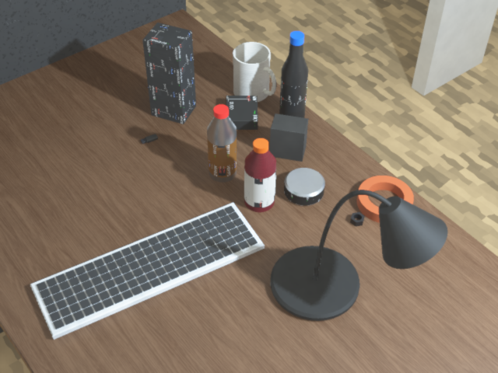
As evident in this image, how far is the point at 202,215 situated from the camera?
152.7 cm

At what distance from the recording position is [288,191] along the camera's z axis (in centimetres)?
155.6

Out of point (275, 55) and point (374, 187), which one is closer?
point (374, 187)

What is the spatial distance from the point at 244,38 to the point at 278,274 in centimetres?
224.5

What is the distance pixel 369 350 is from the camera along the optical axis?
4.361ft

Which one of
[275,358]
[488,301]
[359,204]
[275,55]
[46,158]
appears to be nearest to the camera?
[275,358]

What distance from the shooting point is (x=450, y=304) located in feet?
4.588

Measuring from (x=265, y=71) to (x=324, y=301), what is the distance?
60.3cm

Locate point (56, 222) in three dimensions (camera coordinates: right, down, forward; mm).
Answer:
(-394, 74, 1529)

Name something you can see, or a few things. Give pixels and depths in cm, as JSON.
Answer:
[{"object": "bottle", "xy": [294, 78], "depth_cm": 163.8}]

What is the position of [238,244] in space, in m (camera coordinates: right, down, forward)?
(-0.021, 0.114, 1.475)

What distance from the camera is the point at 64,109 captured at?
1771 mm

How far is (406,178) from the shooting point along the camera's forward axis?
9.436 ft

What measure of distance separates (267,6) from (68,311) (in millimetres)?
2602

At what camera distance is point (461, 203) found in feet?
9.143

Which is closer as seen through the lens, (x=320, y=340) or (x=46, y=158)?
(x=320, y=340)

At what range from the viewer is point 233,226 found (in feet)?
4.932

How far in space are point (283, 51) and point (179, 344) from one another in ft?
7.523
